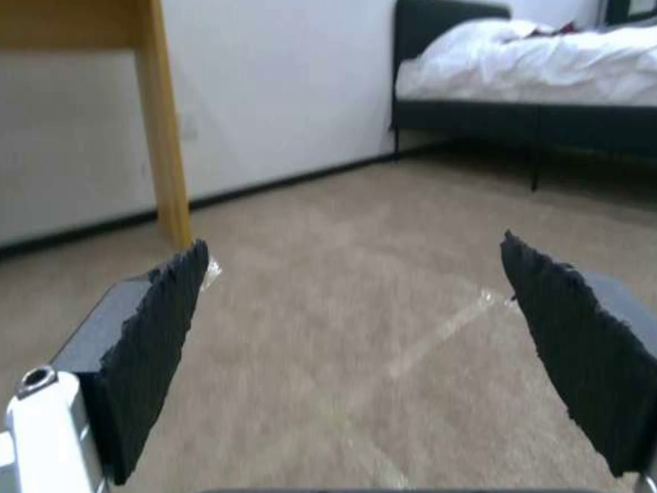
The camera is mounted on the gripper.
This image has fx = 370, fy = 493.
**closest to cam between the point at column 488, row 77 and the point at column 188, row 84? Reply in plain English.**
The point at column 188, row 84, I think.

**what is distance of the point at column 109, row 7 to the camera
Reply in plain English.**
Maybe 134 cm.

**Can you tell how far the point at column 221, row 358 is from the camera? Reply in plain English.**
Around 85 cm.

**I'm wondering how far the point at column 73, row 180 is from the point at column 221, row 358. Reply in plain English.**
It's about 111 cm.

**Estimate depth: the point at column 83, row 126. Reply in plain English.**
149 cm, roughly.

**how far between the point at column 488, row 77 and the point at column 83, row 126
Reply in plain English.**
Looks like 194 cm.

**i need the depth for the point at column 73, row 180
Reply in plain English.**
Approximately 149 cm.

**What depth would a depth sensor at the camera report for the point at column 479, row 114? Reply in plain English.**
203 cm or so.

